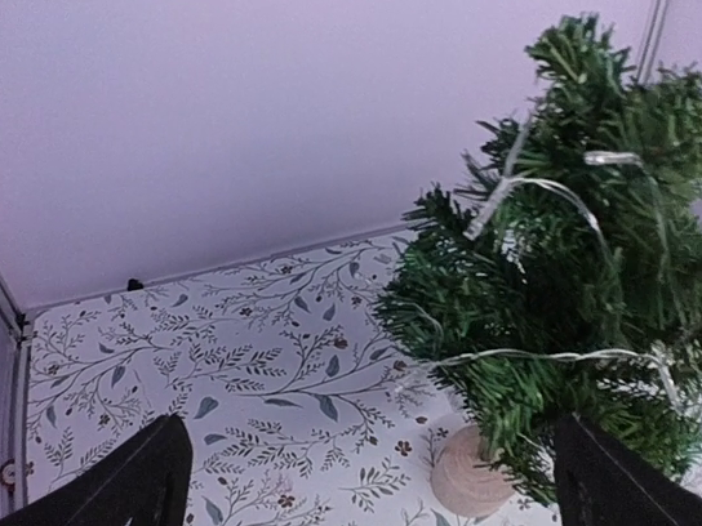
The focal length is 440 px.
Aligning the TCP with the tree located at 536,286 requires a shift to the right.
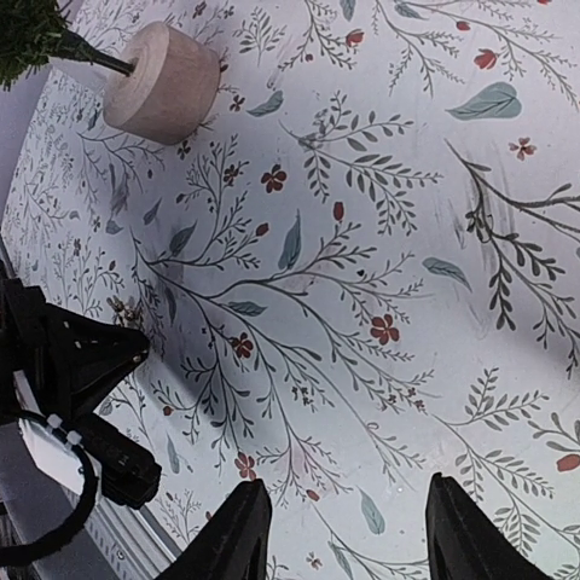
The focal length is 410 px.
Aligning the TCP with the tree located at 22,24 requires a shift to the left.
